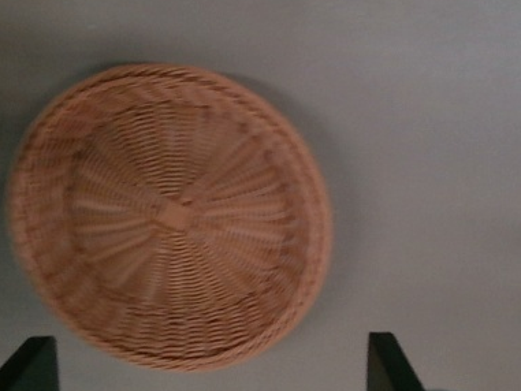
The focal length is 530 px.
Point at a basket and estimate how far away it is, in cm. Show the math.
Pixel: (170, 208)
Edge pixels: (55, 100), (287, 332)
Apparent size = √((287 - 55)² + (332 - 100)²) = 328 px
Physical size ≈ 29.2 cm
Depth = focal length × physical size / apparent size = 530 × 29.2 / 328 = 47.2 cm
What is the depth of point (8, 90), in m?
0.506
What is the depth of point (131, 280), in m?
0.533
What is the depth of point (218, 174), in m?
0.500
